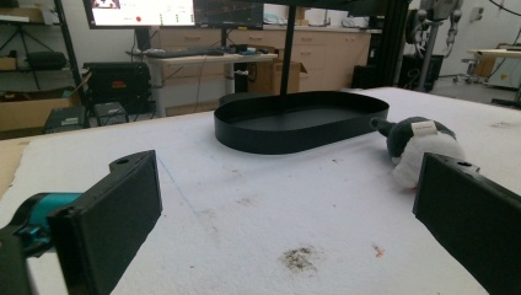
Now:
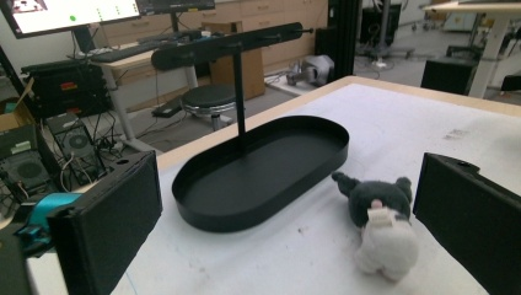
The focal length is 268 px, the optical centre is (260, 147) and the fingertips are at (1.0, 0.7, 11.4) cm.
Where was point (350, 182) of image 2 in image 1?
[390, 124]
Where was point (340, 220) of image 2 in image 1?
[377, 159]
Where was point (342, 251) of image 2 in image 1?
[377, 177]
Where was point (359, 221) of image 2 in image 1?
[398, 150]
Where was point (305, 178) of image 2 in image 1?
[343, 122]
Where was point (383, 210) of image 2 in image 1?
[428, 122]
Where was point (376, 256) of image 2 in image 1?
[418, 161]
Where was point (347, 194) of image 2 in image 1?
[386, 134]
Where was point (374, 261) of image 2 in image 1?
[415, 168]
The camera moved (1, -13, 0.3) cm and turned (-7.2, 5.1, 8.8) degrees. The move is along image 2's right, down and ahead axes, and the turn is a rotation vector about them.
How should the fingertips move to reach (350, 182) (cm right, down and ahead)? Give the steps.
Match in image 1: (390, 124)
Lens distortion: small
Corrected for the turn = (390, 124) rotated by (7.2, -5.1, -8.8) degrees = (357, 73)
Shift in y = 73 - 182 = -109 px
Pixels from centre = 73 - 147 = -74 px
Depth = (focal length * move down - pixels from centre * move ahead) / shift = (268 * (-13) - (-74) * 0.3) / (-109) = (-3484 - (-22.2)) / (-109) = -3461.8 / (-109) = 31.8 cm
Right of the camera = (x - centre x) * depth / focal length = (350 - 260) * 31.8 / 268 = 10.7 cm
Down from the camera = (y - centre y) * depth / focal length = (182 - 147) * 31.8 / 268 = 4.2 cm
Offset = (right, down, depth) - fingertips = (10.7, 4.2, 31.8) - (1.0, 0.7, 11.4) = (9.7, 3.5, 20.4) cm
Between the fingers? no
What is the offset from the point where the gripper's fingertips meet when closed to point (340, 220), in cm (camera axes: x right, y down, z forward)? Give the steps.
Match in image 1: (377, 159)
Lens distortion: small
Corrected for the turn = (377, 159) rotated by (7.2, -5.1, -8.8) degrees = (348, 110)
Shift in y = 110 - 220 = -110 px
Pixels from centre = 110 - 147 = -37 px
Depth = (focal length * move down - pixels from centre * move ahead) / shift = (268 * (-13) - (-37) * 0.3) / (-110) = (-3484 - (-11.1)) / (-110) = -3472.9 / (-110) = 31.6 cm
Right of the camera = (x - centre x) * depth / focal length = (340 - 260) * 31.6 / 268 = 9.4 cm
Down from the camera = (y - centre y) * depth / focal length = (220 - 147) * 31.6 / 268 = 8.6 cm
Offset = (right, down, depth) - fingertips = (9.4, 8.6, 31.6) - (1.0, 0.7, 11.4) = (8.4, 7.9, 20.2) cm
Between the fingers? no
